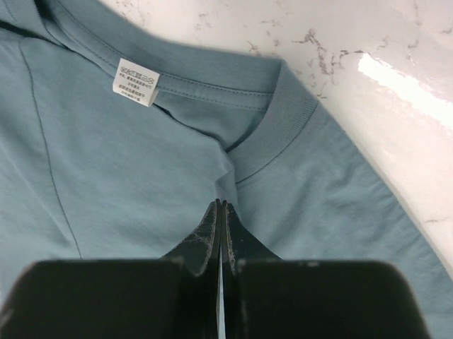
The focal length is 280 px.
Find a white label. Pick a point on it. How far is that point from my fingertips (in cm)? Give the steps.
Where the fingertips would meet: at (221, 208), depth ≈ 14.9 cm
White label: at (136, 81), depth ≈ 16.0 cm
Forward = object depth - fingertip depth = 16.0 - 14.9 = 1.1 cm
Right of the fingertips ≈ -5.0 cm
Down from the fingertips ≈ -7.2 cm
Distance = sqrt(forward^2 + right^2 + down^2) = sqrt(1.1^2 + (-5.0)^2 + (-7.2)^2) = 8.8 cm
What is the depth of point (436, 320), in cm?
18.5
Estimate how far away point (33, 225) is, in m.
0.28
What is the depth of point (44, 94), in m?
0.19
